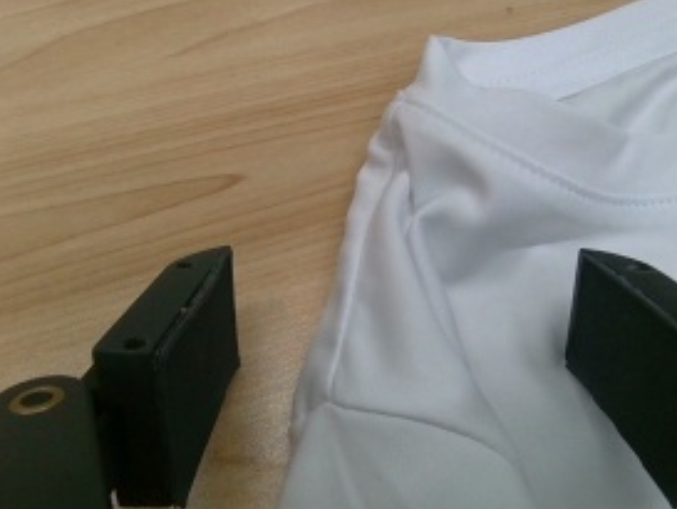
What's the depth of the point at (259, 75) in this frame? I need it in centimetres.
Somewhere near 14.6 cm.
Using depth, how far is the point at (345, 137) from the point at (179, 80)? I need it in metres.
approx 0.049 m
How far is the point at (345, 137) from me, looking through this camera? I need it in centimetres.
Maybe 13.5 cm.
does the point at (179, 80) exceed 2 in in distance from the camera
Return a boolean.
true
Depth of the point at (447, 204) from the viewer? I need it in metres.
It's 0.103 m away.
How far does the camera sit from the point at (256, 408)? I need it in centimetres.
I'd say 10.3 cm.
